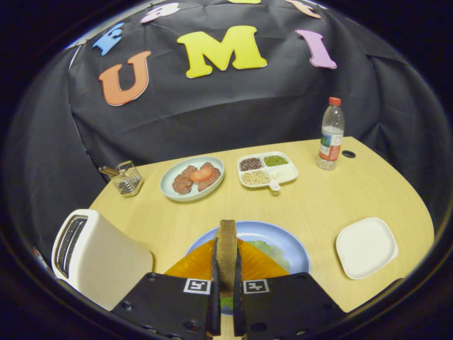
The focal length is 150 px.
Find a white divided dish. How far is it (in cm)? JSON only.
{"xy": [287, 174], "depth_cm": 39.5}
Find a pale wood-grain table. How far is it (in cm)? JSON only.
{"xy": [327, 202], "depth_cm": 29.7}
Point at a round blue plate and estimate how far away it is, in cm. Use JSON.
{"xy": [277, 235], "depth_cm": 23.8}
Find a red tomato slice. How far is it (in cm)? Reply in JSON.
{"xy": [201, 174], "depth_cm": 44.7}
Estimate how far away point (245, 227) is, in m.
0.26
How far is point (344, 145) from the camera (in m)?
0.49
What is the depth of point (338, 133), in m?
0.31
